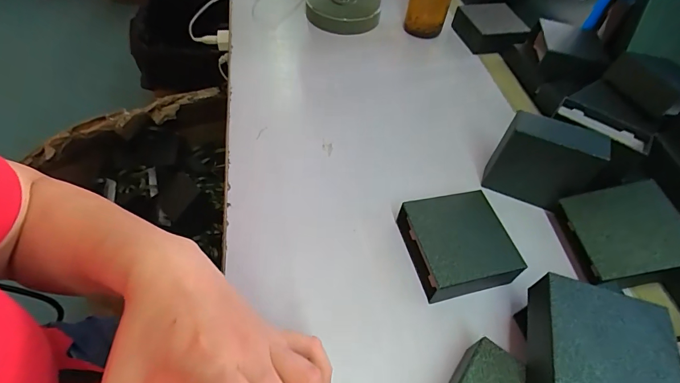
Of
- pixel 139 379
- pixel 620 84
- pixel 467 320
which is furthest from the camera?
pixel 620 84

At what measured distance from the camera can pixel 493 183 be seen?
1.414 feet

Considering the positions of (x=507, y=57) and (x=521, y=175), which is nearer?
(x=521, y=175)

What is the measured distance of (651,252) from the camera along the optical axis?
341 millimetres

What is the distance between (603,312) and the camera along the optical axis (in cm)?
28.4

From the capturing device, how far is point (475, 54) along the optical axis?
23.85 inches

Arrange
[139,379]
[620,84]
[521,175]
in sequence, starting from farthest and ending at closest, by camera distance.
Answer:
[620,84]
[521,175]
[139,379]

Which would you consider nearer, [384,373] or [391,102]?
[384,373]

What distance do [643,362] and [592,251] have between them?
0.374 feet

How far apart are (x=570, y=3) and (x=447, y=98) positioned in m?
0.450

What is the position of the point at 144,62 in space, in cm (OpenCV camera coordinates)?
(-54.1, -35.7, 102.4)

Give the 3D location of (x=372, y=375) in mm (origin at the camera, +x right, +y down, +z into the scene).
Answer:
(28, 156, 314)

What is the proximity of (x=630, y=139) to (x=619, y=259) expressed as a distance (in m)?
0.137

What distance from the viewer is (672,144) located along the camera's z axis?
0.412 m

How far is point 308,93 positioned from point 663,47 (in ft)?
1.616

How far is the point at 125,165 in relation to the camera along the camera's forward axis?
2.795 feet

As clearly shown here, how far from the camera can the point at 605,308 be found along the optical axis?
0.285m

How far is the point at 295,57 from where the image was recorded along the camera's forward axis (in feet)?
1.909

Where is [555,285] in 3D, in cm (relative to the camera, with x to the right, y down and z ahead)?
(17.0, 7.5, 29.3)

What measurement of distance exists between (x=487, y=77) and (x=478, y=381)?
1.468ft

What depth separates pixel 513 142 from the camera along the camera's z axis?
0.380 metres

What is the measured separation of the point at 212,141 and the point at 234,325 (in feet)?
3.024

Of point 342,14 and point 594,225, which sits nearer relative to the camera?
point 594,225
